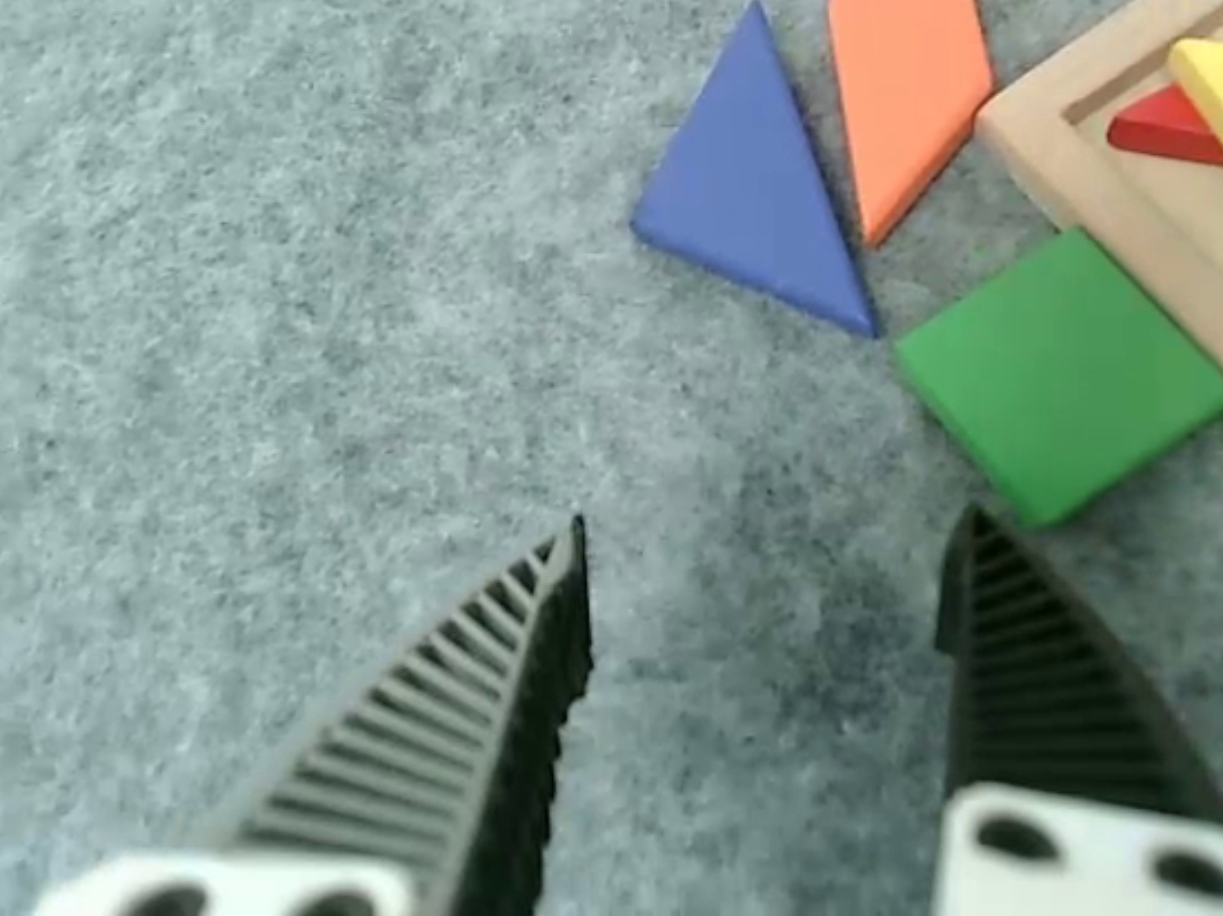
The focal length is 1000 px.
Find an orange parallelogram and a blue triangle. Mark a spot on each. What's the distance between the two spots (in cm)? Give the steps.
Orange parallelogram: at (908, 61), depth ≈ 17.3 cm
Blue triangle: at (752, 183), depth ≈ 17.2 cm
Difference across the image ≈ 3.4 cm
Depth difference = 17.3 − 17.2 = 0.1 cm
Total distance = √(difference across the image² + depth difference²) = √(3.4² + 0.1²) = 3.4 cm
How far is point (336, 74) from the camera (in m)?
0.21
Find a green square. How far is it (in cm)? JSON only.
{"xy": [1064, 372], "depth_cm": 15.1}
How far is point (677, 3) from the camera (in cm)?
20.0
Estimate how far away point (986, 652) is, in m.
0.10
